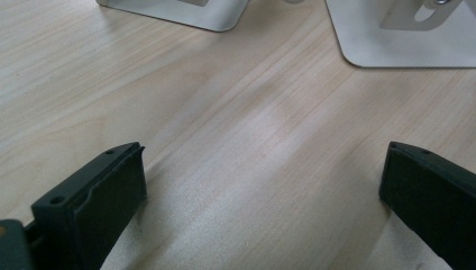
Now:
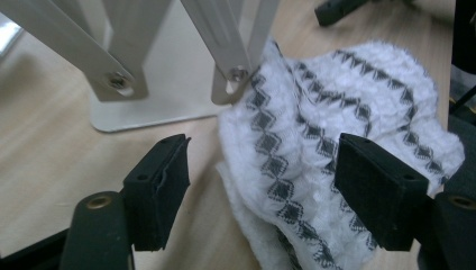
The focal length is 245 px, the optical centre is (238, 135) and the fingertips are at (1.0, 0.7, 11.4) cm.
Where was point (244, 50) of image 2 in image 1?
out of view
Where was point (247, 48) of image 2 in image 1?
out of view
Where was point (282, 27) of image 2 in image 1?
out of view
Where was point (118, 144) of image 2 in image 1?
[371, 81]
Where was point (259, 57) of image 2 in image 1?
out of view
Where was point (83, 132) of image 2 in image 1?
[335, 63]
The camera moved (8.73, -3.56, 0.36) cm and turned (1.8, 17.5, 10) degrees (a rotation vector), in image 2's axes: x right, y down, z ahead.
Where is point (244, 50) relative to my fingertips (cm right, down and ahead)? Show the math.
Match in image 1: out of view, so can't triangulate
Depth by eye ≈ 10.4 cm
Right of the camera = (x - centre x) * depth / focal length = (244 - 238) * 10.4 / 245 = 0.3 cm
Down from the camera = (y - centre y) * depth / focal length = (50 - 135) * 10.4 / 245 = -3.6 cm
From the fingertips = (right, down, depth) - fingertips = (0.3, -3.6, 10.4) - (1.0, 0.7, 11.4) = (-0.7, -4.3, -1.0) cm
Would the fingertips close on that exact spot? no
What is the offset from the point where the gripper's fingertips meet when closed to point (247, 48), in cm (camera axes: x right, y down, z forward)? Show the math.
Match in image 1: out of view, so can't triangulate
Depth by eye ≈ 10.6 cm
Right of the camera = (x - centre x) * depth / focal length = (247 - 238) * 10.6 / 245 = 0.4 cm
Down from the camera = (y - centre y) * depth / focal length = (48 - 135) * 10.6 / 245 = -3.8 cm
From the fingertips = (right, down, depth) - fingertips = (0.4, -3.8, 10.6) - (1.0, 0.7, 11.4) = (-0.6, -4.5, -0.8) cm
Would the fingertips close on that exact spot? no
